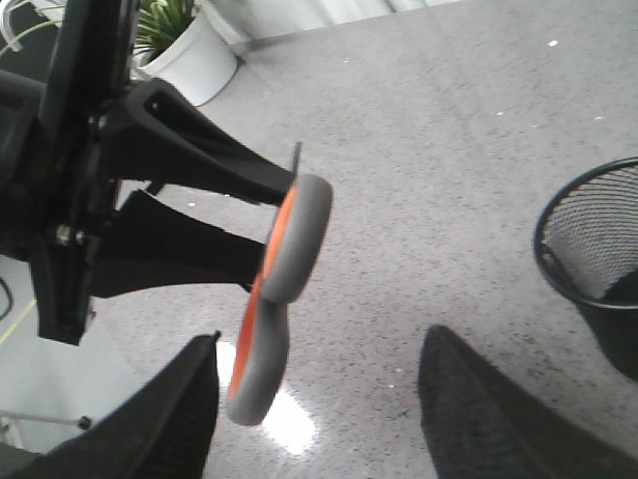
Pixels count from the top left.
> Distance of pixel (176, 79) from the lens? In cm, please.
104cm
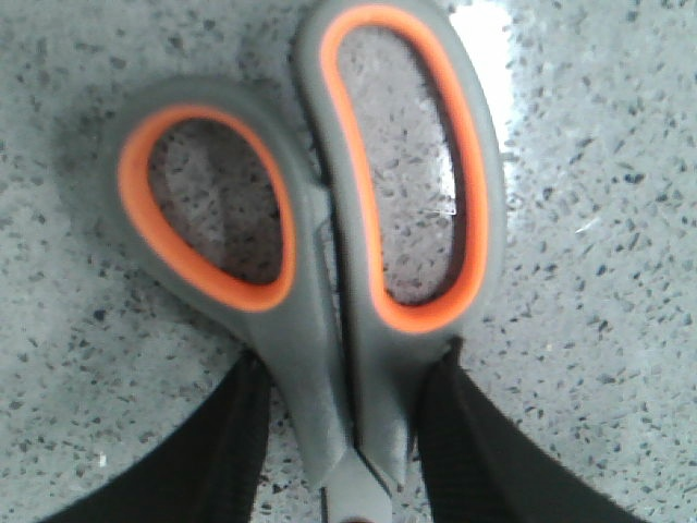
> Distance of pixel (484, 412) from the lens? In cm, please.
9cm
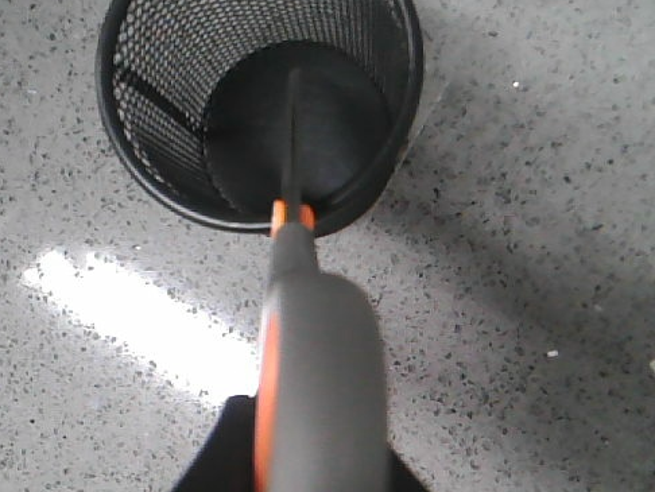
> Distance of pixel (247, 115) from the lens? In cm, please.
27cm
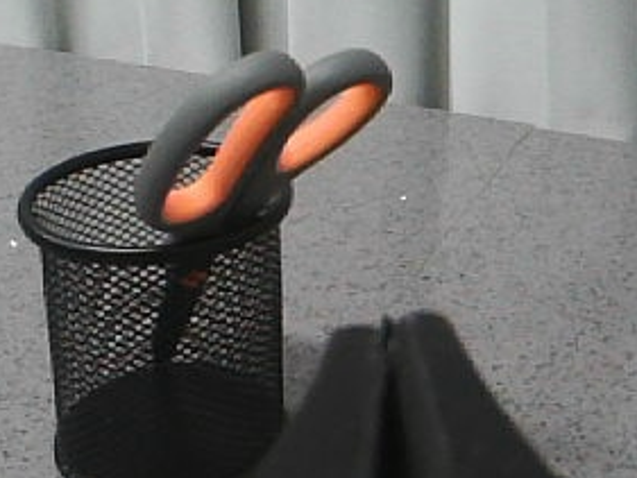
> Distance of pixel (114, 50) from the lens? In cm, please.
84cm
